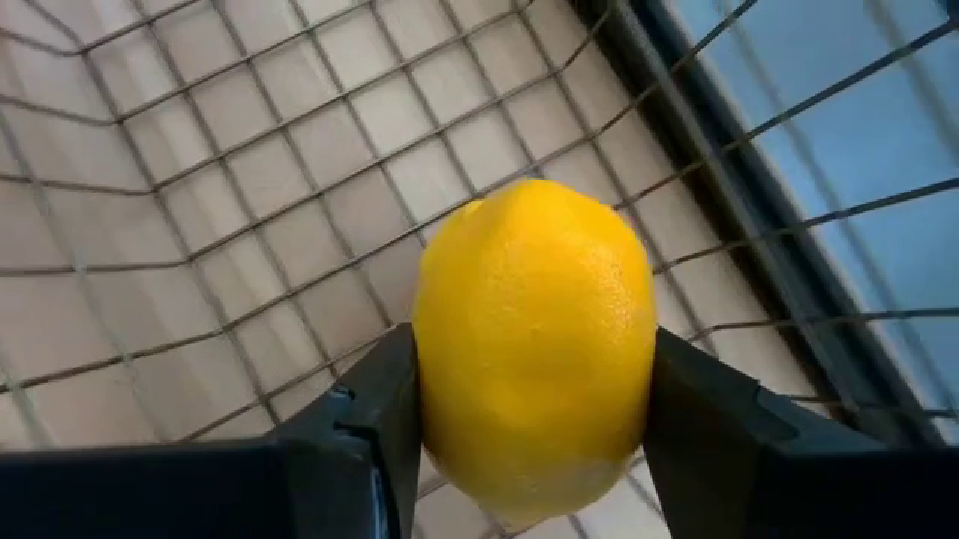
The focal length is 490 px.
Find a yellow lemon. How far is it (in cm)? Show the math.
Position in the image: (534, 312)
Edge pixels: (419, 363), (653, 339)
Size in pixels = √((653 − 419)² + (363 − 339)²) = 235 px
Actual size ≈ 4.4 cm
Depth = focal length × actual size ÷ size in pixels = 490 × 4.4 ÷ 235 = 9.2 cm
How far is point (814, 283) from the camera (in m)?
0.175
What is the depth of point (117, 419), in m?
0.174
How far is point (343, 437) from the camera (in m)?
0.064
